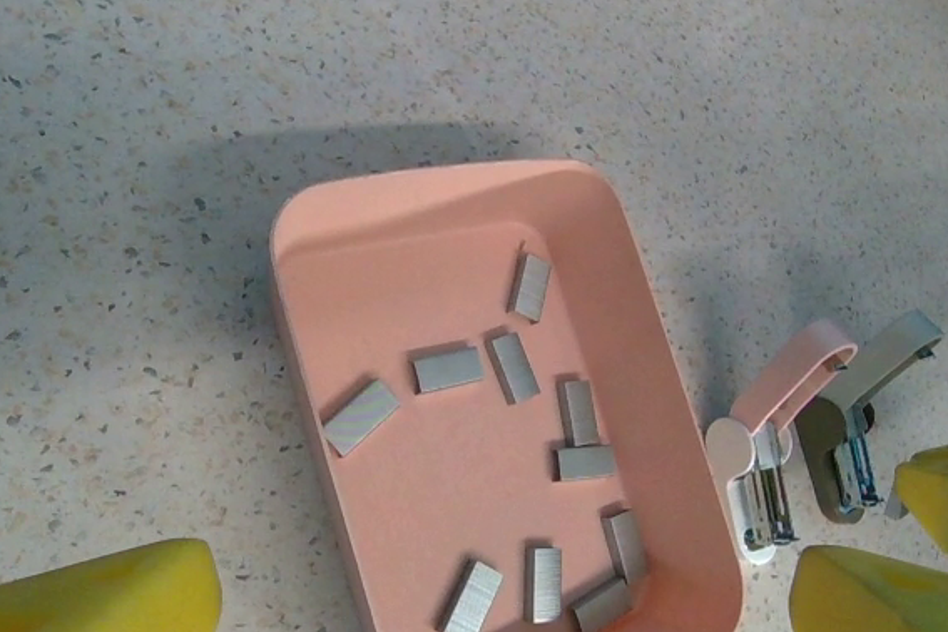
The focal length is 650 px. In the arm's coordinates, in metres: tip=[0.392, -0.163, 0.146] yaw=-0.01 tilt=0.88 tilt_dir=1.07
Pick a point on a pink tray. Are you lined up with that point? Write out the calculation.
Pink tray: at (395, 265)
Where the gripper would land if lowered straight down: (297, 549)
Error right in the image: about 0.026 m
Error up in the image: about 0.099 m
Image right, in the arm's axes = (cos(yaw), sin(yaw)) = (cos(-0.01), sin(-0.01)) = (1.000, -0.010)
Image up, in the arm's axes = (-sin(yaw), cos(yaw)) = (0.010, 1.000)
Move = error right * image right + error up * image up = 0.026 * (1.000, -0.010) + 0.099 * (0.010, 1.000) = (0.027, 0.099) m
Goal = tip + move = (0.392, -0.163) + (0.027, 0.099) = (0.419, -0.064) m
Distance to move = sqrt(0.027^2 + 0.099^2) = 0.103 m
Lined up (within 0.02 m)? 0.103 >= 0.02, so no
